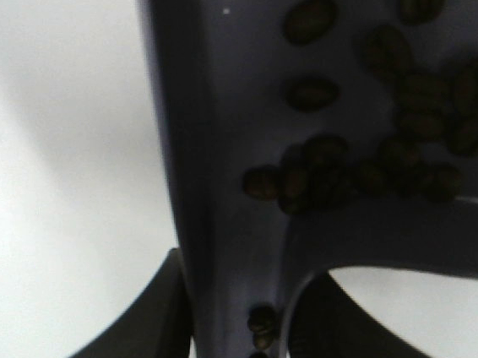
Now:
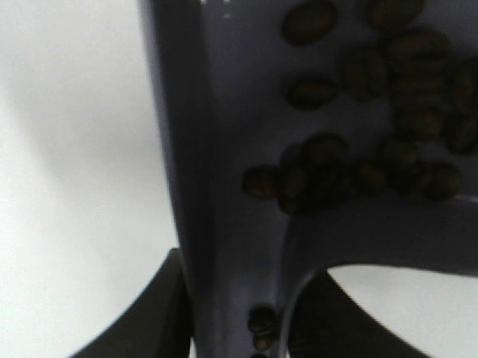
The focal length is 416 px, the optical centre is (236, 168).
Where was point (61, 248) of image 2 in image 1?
[60, 245]
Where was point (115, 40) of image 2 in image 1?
[112, 33]
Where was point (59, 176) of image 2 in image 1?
[58, 172]
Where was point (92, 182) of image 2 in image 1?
[91, 179]
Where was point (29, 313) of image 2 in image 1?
[30, 311]
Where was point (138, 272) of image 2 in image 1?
[138, 270]
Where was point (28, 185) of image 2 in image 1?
[27, 181]
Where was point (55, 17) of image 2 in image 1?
[52, 8]
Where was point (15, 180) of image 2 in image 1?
[14, 175]
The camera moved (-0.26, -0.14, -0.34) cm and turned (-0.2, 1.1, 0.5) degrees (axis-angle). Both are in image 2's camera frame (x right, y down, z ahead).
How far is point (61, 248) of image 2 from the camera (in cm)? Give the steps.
Same point in image 1: (60, 245)
Lens distortion: small
Without the rotation = (60, 245) rotated by (0.2, -1.1, -0.5) degrees = (51, 246)
Parallax in x = 51 − 61 = -10 px
Pixels from centre = 51 − 236 = -185 px
Depth = (focal length × move right − pixels from centre × move ahead) ÷ parallax = (416 × (-0.26) − (-185) × (-0.34)) ÷ (-10) = (-108.16 − 62.9) ÷ (-10) = -171.06 ÷ (-10) = 17.1 cm
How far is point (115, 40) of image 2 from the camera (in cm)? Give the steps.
Same point in image 1: (112, 33)
Lens distortion: small
Without the rotation = (112, 33) rotated by (0.2, -1.1, -0.5) degrees = (102, 32)
Parallax in x = 102 − 115 = -13 px
Pixels from centre = 102 − 236 = -134 px
Depth = (focal length × move right − pixels from centre × move ahead) ÷ parallax = (416 × (-0.26) − (-134) × (-0.34)) ÷ (-13) = (-108.16 − 45.56) ÷ (-13) = -153.72 ÷ (-13) = 11.8 cm
